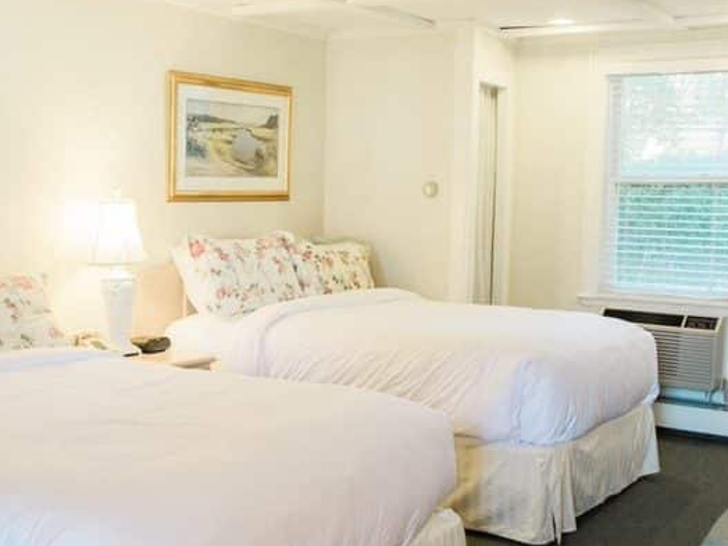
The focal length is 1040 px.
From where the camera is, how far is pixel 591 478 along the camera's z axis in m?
4.36

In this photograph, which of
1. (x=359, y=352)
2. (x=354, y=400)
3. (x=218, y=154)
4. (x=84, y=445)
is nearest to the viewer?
(x=84, y=445)

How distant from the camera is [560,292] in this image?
6.38 m

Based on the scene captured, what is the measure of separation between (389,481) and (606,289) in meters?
3.75

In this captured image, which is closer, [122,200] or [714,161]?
[122,200]

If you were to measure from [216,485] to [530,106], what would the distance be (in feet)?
15.0

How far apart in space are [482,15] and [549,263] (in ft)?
5.38

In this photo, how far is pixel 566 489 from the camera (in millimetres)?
4118

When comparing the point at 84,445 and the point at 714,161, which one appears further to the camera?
the point at 714,161

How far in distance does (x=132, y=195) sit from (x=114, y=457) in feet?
8.88

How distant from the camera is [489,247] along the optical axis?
21.1 feet

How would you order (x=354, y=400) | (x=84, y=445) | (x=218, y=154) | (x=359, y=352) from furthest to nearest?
(x=218, y=154) > (x=359, y=352) > (x=354, y=400) > (x=84, y=445)

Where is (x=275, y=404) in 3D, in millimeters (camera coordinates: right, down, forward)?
(-259, 387, 3039)

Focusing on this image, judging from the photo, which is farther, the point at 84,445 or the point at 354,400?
the point at 354,400

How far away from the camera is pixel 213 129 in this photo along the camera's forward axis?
5444 millimetres

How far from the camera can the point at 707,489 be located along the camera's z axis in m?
4.89

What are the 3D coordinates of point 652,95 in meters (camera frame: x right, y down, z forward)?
(1.67, -1.03, 6.03)

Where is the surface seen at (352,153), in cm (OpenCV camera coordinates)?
(-7, -73, 629)

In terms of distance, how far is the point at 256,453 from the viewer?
2.53 m

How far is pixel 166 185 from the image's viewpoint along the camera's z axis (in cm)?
518

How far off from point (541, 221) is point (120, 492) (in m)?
4.57

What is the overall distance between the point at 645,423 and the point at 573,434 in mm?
966

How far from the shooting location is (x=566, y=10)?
17.6 ft
